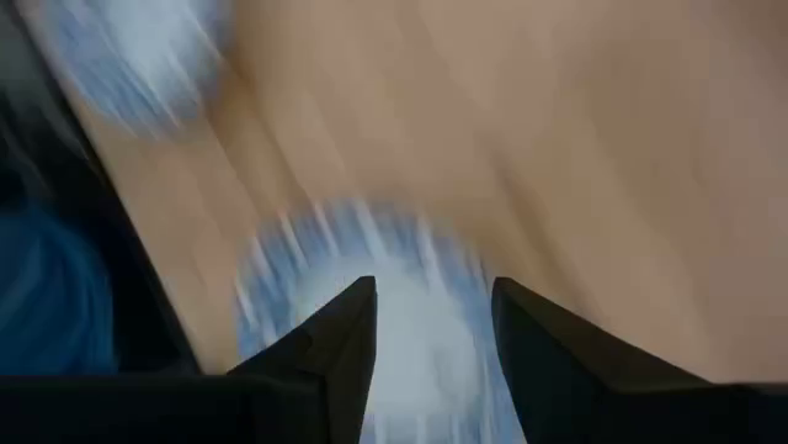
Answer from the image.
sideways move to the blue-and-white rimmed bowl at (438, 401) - 1.7 centimeters to the right
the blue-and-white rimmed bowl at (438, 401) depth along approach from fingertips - 10.7 centimeters
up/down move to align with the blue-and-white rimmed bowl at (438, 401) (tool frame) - 14.4 centimeters down
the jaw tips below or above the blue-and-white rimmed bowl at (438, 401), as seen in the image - above
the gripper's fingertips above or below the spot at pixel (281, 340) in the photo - above
